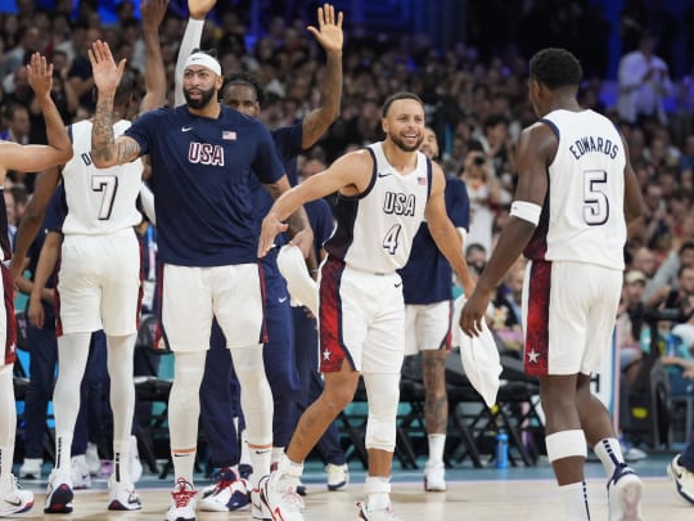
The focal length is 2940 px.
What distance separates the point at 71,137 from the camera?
60.1 ft

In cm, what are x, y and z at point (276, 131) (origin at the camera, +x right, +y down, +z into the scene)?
(-44, -81, 1855)

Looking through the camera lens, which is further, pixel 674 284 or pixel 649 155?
pixel 649 155

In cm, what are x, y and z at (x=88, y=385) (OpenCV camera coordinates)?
(-195, 94, 2214)

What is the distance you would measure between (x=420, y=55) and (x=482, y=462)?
21220 mm

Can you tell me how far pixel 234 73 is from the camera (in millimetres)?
19046

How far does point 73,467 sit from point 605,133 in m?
6.92

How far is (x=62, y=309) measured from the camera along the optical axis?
18154 mm

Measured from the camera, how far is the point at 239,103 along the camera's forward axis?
60.8 feet

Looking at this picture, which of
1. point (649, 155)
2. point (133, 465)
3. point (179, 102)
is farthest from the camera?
point (649, 155)

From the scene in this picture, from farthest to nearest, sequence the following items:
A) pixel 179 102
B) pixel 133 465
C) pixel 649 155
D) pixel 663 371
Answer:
pixel 649 155 > pixel 663 371 > pixel 133 465 > pixel 179 102

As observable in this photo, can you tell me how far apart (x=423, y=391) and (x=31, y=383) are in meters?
5.12

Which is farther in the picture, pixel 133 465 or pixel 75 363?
pixel 133 465

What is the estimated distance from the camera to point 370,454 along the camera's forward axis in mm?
16344

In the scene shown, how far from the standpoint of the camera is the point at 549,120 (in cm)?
1489

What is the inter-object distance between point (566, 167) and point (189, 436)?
3147 mm

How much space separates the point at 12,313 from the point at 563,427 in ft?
11.9

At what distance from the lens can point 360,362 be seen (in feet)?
53.2

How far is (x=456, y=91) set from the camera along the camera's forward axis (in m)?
43.1

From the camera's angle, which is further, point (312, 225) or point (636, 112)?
point (636, 112)

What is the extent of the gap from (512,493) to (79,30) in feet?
49.8

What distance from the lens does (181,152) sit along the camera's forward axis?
16358 millimetres

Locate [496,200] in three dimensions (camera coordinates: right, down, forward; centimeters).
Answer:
(176, -71, 3463)
